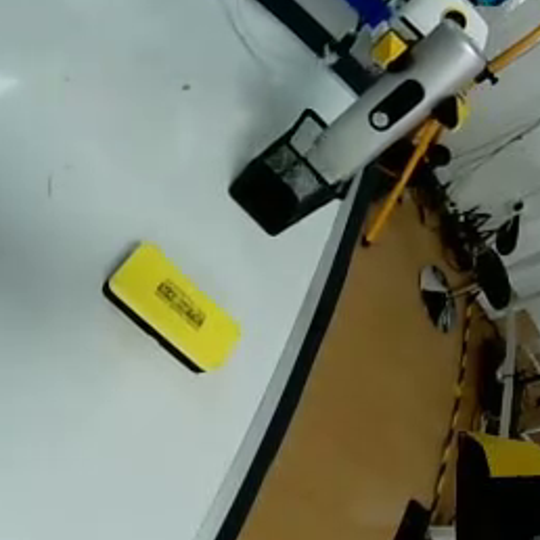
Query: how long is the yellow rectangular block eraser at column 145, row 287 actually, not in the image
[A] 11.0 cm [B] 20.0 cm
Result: A
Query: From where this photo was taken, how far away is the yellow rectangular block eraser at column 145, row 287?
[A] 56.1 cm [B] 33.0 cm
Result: B
